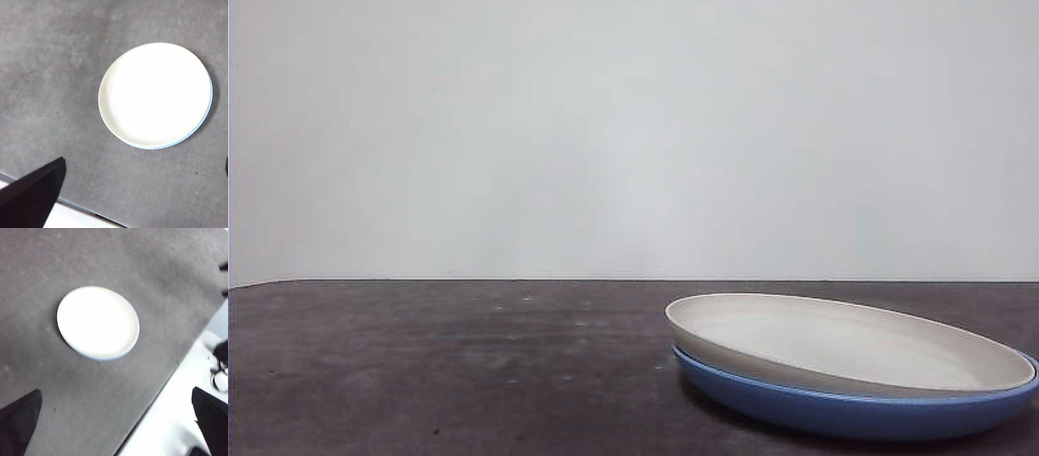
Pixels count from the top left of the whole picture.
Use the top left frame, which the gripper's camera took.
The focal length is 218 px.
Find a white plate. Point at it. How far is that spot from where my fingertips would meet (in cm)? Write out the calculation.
Where the fingertips would meet: at (147, 163), depth ≈ 12.3 cm
White plate: at (156, 95), depth ≈ 41.6 cm
Forward = object depth - fingertip depth = 41.6 - 12.3 = 29.3 cm
Right of the fingertips ≈ 1.9 cm
Down from the fingertips ≈ -6.0 cm
Straight-line distance = √(forward² + right² + down²) = √(29.3² + 1.9² + (-6.0)²) = 30.0 cm
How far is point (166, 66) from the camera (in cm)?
42.9
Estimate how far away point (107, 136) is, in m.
0.415
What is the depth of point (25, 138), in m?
0.468
